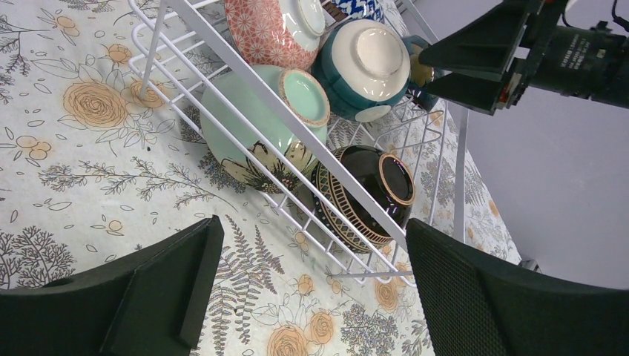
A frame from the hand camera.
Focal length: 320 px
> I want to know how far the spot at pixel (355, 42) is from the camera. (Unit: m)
Somewhere near 0.327 meters.
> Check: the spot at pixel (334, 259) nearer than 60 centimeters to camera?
yes
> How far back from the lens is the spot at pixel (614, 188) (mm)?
I'd say 638 millimeters.
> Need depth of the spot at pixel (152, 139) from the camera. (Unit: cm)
24.9 centimeters or so.
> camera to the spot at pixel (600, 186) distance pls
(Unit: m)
0.651 meters, roughly.
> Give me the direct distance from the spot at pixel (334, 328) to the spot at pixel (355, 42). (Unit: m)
0.281 meters
